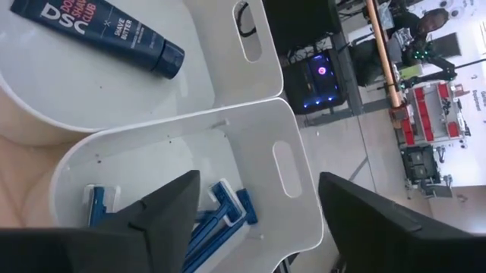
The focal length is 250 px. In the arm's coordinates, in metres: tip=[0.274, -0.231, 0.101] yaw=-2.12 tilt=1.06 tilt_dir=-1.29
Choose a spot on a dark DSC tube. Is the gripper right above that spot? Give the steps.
Dark DSC tube: at (88, 20)
Where the gripper would land: (137, 196)
Gap right in the image: about -0.058 m
Gap up in the image: about 0.111 m
Image right, in the arm's axes = (cos(yaw), sin(yaw)) = (cos(-2.12), sin(-2.12)) = (-0.522, -0.853)
Image up, in the arm's axes = (-sin(yaw), cos(yaw)) = (0.853, -0.522)
Move = gap right * image right + gap up * image up = -0.058 * (-0.522, -0.853) + 0.111 * (0.853, -0.522) = (0.125, -0.008) m
New position = tip + move = (0.274, -0.231) + (0.125, -0.008) = (0.399, -0.239) m
Length of the move = sqrt(0.125^2 + (-0.008)^2) = 0.125 m
Lined up (within 0.02 m)? 0.125 >= 0.02, so no
